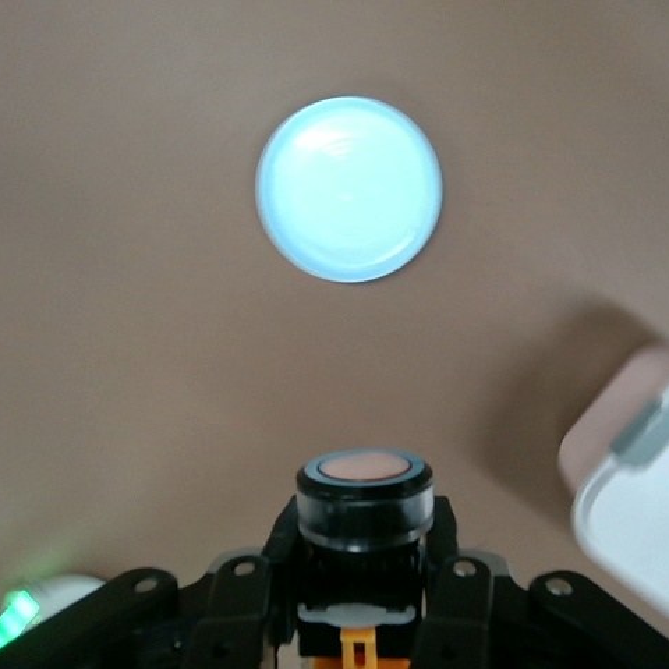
Quick check: width of the light blue plate seen at (x=349, y=187)? 19.1 cm
